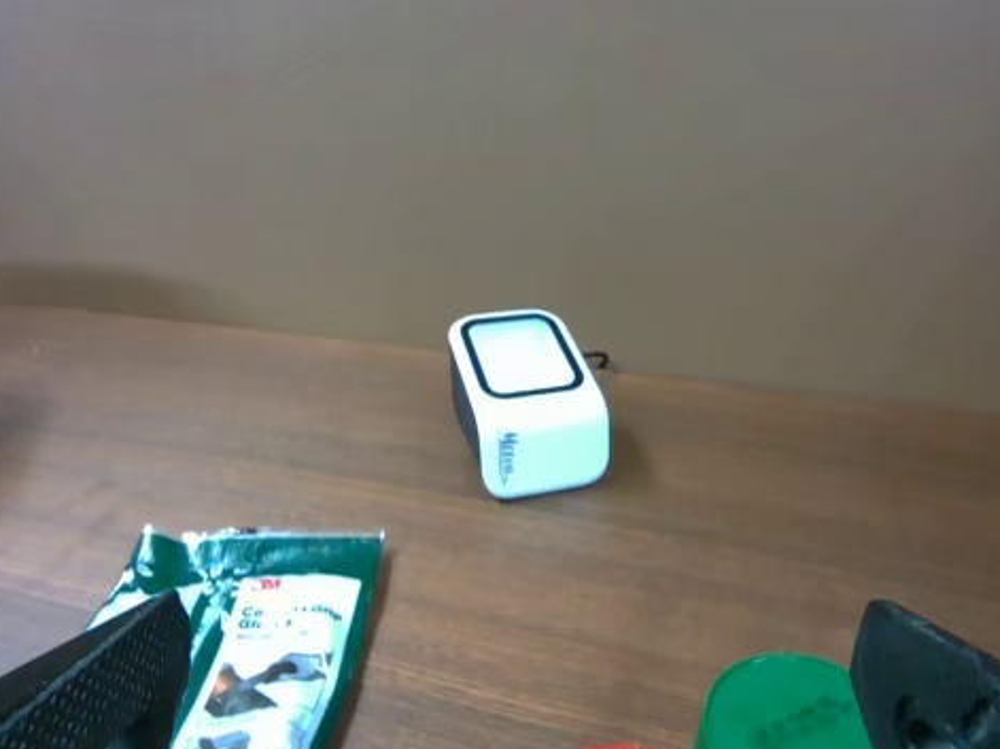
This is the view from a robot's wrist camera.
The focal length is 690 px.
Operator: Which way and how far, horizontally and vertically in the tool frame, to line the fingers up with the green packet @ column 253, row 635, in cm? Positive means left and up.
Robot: [+12.8, -17.4]
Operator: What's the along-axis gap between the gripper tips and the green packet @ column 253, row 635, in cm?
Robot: 17.3
